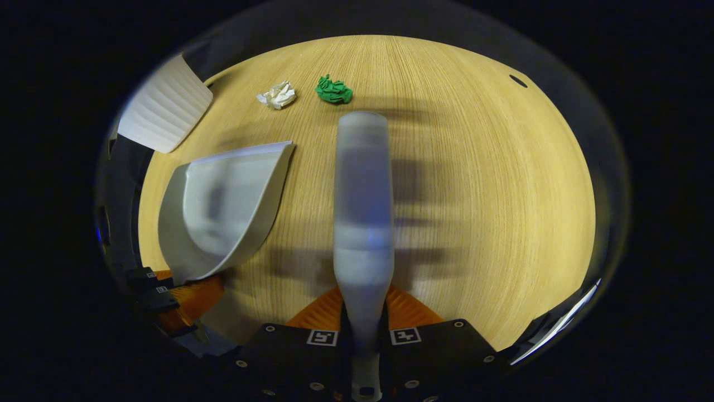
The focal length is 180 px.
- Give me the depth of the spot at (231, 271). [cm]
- 14.9 centimeters, roughly.
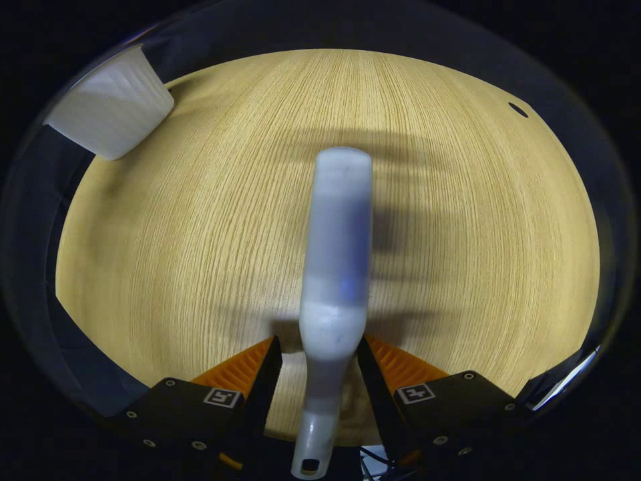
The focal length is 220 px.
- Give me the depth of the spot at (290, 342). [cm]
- 13.1 centimeters, roughly.
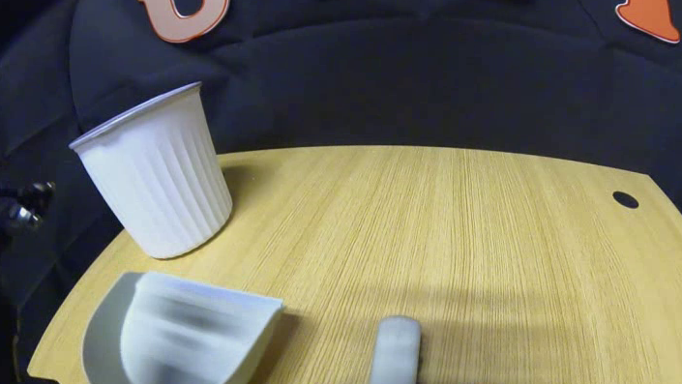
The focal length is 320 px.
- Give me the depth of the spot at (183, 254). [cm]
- 40.2 centimeters, roughly.
